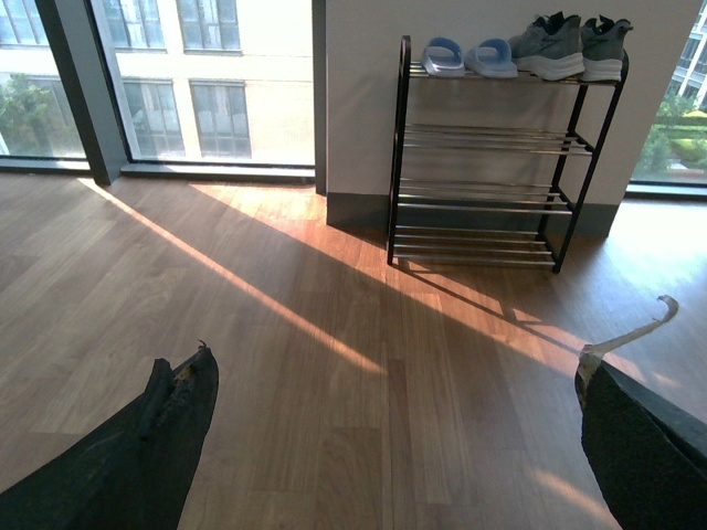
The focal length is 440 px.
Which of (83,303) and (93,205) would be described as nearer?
(83,303)

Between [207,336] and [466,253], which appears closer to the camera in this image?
[207,336]

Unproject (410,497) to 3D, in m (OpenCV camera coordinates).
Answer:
(0.089, 0.347, 0.669)

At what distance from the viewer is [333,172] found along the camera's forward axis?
4.282 feet

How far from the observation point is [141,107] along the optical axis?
1616 mm

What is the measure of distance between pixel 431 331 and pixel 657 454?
916 millimetres

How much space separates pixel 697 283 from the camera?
113.9 cm

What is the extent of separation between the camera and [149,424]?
0.07 m

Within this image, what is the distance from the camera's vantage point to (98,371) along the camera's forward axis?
874mm

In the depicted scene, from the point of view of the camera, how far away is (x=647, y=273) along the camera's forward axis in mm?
1177

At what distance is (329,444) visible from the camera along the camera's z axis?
74.2 centimetres

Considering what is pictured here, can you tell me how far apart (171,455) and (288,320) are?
93.5 centimetres

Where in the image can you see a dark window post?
[77, 89]

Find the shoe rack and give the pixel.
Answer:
(486, 188)

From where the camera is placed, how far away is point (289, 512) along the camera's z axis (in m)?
0.65

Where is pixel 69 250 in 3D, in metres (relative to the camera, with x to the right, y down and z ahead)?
(-0.818, -0.060, 1.261)

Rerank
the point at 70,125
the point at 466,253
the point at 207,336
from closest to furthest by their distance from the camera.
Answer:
the point at 207,336 → the point at 466,253 → the point at 70,125

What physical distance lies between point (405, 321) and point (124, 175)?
134.6 cm

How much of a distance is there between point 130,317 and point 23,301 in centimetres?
29.3
